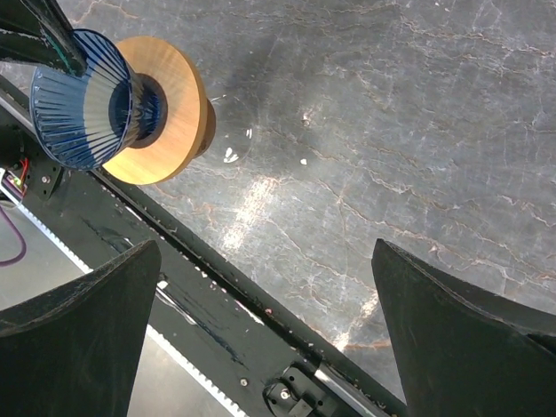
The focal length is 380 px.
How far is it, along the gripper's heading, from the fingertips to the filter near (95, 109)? 18 centimeters
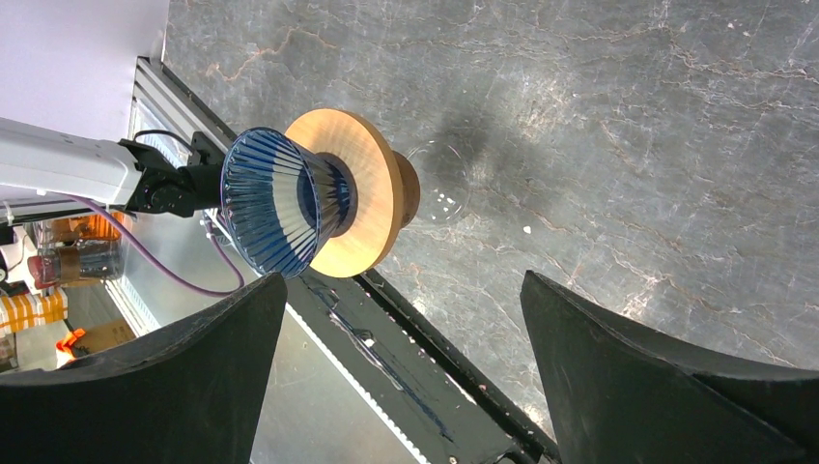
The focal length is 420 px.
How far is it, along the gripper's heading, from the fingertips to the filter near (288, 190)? 14 centimeters
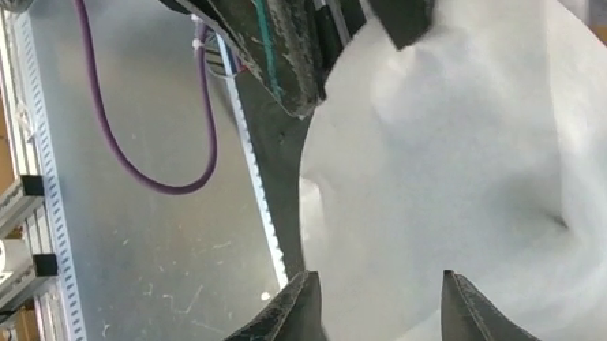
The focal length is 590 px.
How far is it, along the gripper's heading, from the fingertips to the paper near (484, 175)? 4 centimeters
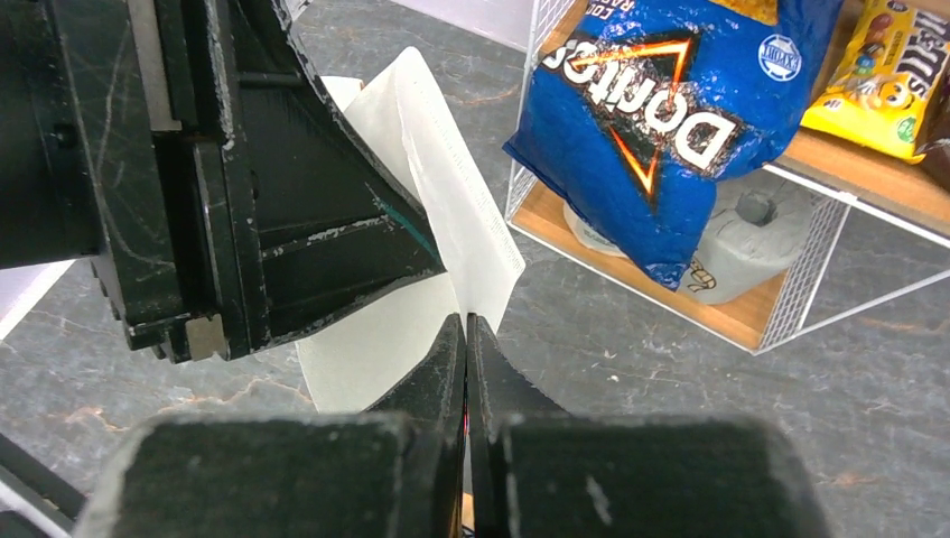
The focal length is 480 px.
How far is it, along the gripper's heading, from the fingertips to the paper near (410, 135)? 4 centimeters
